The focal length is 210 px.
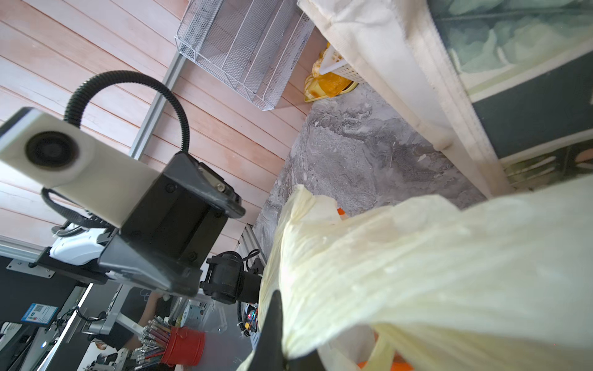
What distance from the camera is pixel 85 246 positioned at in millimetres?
331

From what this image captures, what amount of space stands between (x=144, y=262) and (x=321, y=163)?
45.8cm

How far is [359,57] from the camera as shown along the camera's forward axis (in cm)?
20.0

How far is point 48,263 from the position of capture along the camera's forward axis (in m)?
0.37

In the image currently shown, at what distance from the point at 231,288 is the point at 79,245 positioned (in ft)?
0.88

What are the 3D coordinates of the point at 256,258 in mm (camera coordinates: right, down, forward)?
(-74, 207, 601)

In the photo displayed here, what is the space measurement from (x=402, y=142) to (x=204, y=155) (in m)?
0.60

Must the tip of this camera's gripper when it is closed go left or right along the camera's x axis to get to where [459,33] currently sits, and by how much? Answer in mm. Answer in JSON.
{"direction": "right", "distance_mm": 95}

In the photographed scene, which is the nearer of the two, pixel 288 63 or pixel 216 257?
pixel 216 257

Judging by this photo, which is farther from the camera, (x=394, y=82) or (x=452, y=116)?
(x=394, y=82)

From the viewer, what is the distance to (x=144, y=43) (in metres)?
0.61

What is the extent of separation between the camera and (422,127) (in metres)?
0.25

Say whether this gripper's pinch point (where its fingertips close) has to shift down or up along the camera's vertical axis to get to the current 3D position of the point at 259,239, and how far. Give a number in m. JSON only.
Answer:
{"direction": "down", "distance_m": 0.122}

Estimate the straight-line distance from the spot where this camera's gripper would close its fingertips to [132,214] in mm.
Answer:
127

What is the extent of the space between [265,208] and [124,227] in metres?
0.59

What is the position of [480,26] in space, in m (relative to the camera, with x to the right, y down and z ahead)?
(0.101, -0.074, 0.105)

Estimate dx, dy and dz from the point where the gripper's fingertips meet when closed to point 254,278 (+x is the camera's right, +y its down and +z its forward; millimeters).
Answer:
(-64, 162, 394)

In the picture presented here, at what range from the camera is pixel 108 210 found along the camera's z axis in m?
0.15

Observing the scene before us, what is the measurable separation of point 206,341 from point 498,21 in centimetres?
88.3

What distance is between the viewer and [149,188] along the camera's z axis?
165 mm

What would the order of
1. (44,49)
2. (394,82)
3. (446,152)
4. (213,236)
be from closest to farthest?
(213,236) < (394,82) < (446,152) < (44,49)

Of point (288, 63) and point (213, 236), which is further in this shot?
point (288, 63)

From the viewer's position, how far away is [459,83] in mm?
122

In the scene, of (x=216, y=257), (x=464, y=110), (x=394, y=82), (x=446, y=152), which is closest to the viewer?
(x=464, y=110)

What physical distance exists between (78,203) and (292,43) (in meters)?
0.67

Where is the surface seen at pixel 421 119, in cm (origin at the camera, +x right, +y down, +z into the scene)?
(15.9, -6.6, 23.5)

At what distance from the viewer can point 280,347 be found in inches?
2.46
